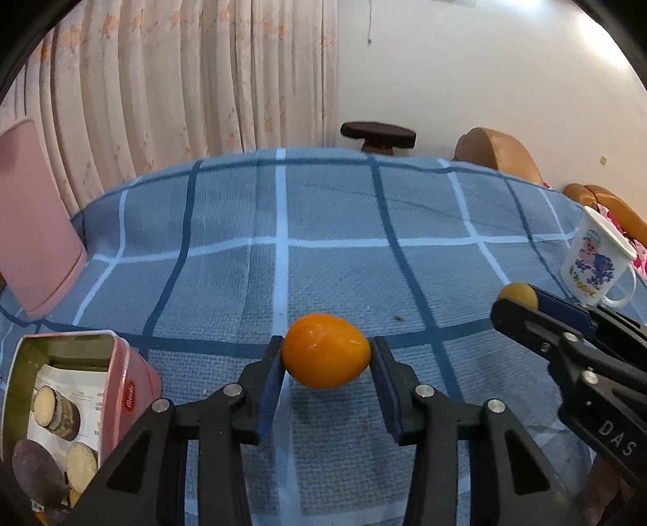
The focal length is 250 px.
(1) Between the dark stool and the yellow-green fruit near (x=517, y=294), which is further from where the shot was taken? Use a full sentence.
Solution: Looking at the yellow-green fruit near (x=517, y=294) and the dark stool, the one further back is the dark stool.
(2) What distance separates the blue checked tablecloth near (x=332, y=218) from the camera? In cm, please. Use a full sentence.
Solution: Judging by eye, the blue checked tablecloth is 24.0 cm from the camera.
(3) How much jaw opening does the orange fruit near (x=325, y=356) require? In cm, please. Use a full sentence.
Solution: In reality, the orange fruit near (x=325, y=356) is 3.6 cm wide.
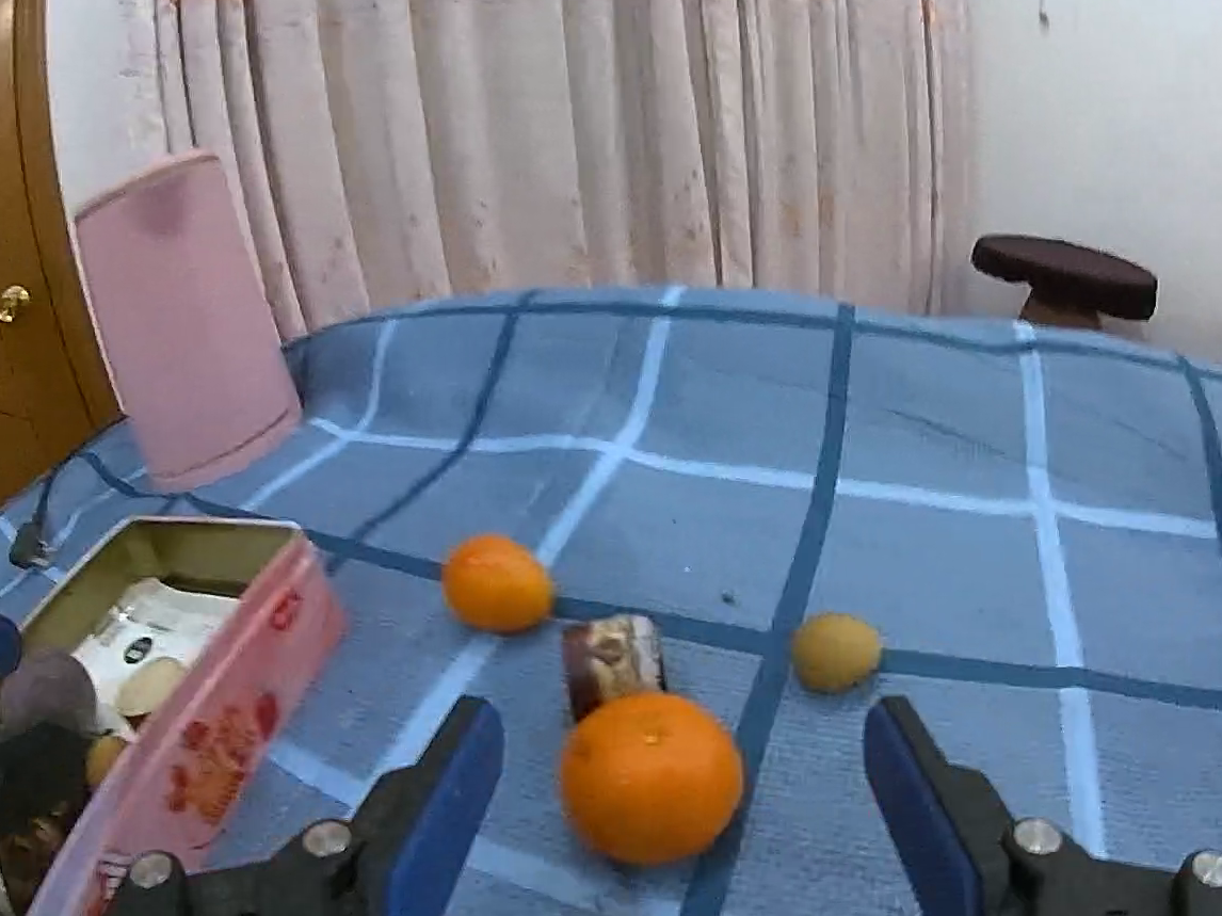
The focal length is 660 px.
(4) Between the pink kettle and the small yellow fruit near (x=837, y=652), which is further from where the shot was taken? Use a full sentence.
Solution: Looking at the small yellow fruit near (x=837, y=652) and the pink kettle, the one further back is the pink kettle.
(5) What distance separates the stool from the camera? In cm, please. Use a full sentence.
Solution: Judging by eye, the stool is 152.9 cm from the camera.
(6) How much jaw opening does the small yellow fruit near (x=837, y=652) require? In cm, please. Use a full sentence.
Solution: In reality, the small yellow fruit near (x=837, y=652) is 2.9 cm wide.
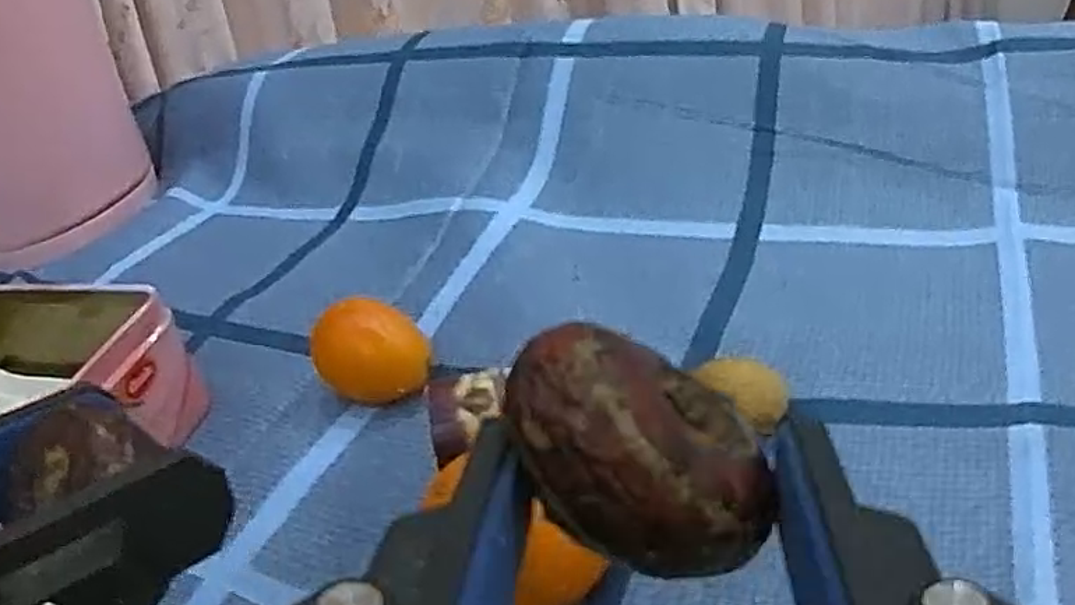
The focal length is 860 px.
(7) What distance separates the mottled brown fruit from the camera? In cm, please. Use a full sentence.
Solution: Judging by eye, the mottled brown fruit is 10.2 cm from the camera.
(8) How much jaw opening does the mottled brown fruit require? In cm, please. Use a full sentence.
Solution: In reality, the mottled brown fruit is 2.6 cm wide.
